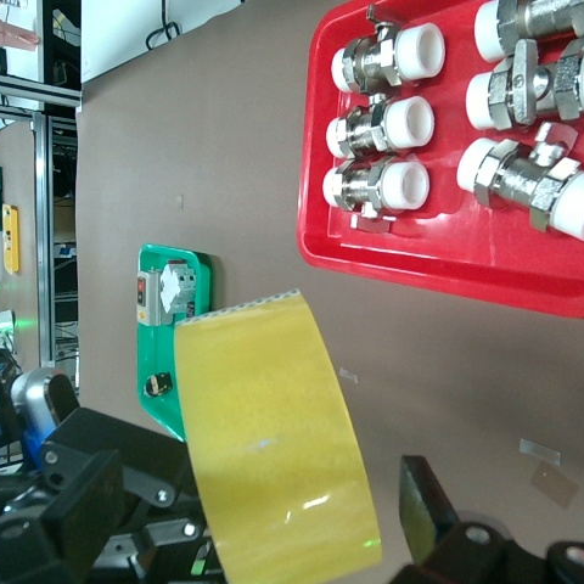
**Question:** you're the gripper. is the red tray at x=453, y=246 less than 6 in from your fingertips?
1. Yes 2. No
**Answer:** 2.

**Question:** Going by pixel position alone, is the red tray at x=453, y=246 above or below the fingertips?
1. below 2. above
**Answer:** 2.

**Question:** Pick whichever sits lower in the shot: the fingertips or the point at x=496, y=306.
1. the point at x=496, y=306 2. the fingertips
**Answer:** 2.

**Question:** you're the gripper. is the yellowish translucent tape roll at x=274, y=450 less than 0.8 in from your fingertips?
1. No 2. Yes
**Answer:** 2.

